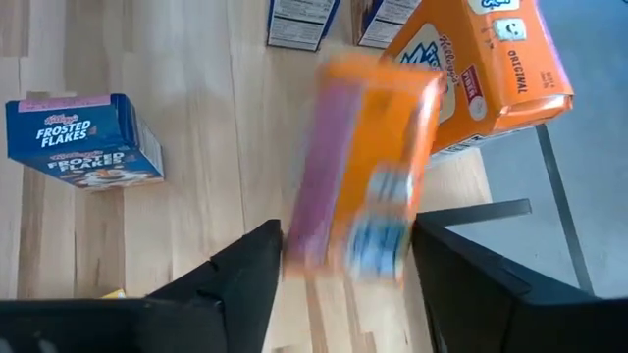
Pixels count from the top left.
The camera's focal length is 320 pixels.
1. In which direction, right or left, would the blue cereal box at [81, 138] travel across the frame if it were taken away from the middle?
Options: left | right
left
2. Is the left half of the image free of the part of the blue cereal box at [81, 138]?
Options: no | yes
no
